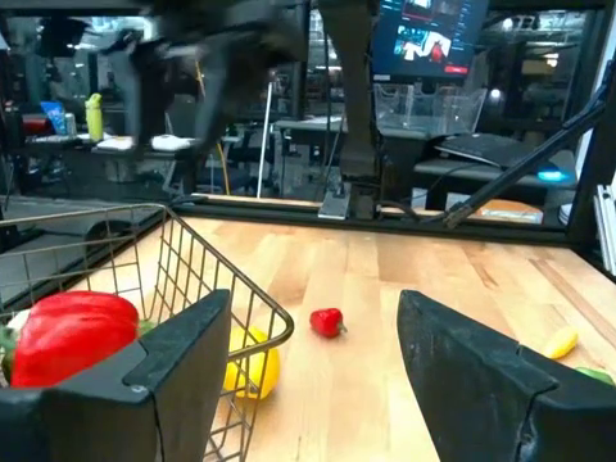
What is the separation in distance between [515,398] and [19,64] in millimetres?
4080

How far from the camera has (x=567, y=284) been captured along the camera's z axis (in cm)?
58.2

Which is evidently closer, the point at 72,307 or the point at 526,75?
the point at 72,307

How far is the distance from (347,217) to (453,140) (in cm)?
47.7

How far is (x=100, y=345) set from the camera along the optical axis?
0.261m

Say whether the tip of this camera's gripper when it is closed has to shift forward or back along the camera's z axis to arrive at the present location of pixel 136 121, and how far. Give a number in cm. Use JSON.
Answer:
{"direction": "forward", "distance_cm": 21.4}

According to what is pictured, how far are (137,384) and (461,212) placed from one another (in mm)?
730

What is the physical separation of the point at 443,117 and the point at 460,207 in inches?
17.44

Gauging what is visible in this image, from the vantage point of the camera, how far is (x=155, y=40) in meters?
0.335

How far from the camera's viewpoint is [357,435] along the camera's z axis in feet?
1.011

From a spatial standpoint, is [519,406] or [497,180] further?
[497,180]

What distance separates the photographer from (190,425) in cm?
7.3

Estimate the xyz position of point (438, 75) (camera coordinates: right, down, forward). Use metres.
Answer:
(0.374, -0.451, 1.227)

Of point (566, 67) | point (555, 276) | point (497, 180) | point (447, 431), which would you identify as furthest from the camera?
point (566, 67)

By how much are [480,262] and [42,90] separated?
3777 millimetres

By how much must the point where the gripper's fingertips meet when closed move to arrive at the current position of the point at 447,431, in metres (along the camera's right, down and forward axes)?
(0.024, 0.019, -0.027)

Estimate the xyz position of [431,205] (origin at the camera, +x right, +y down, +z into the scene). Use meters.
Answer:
(0.306, -0.062, 1.059)

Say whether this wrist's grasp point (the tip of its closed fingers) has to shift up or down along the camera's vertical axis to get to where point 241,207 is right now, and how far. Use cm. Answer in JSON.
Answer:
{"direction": "up", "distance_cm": 6.8}

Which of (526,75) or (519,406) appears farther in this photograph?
(526,75)

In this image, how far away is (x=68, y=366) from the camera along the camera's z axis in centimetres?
25.2

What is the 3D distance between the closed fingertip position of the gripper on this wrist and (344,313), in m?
0.377

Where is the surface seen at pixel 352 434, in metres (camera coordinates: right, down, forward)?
(0.032, 0.152, 0.309)

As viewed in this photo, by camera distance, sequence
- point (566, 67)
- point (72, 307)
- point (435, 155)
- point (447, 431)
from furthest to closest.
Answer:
point (566, 67), point (435, 155), point (72, 307), point (447, 431)

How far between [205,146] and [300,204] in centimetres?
53.9

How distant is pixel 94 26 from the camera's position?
324.8 cm

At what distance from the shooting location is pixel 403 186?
106.0 centimetres

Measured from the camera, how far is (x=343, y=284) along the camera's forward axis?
1.803ft
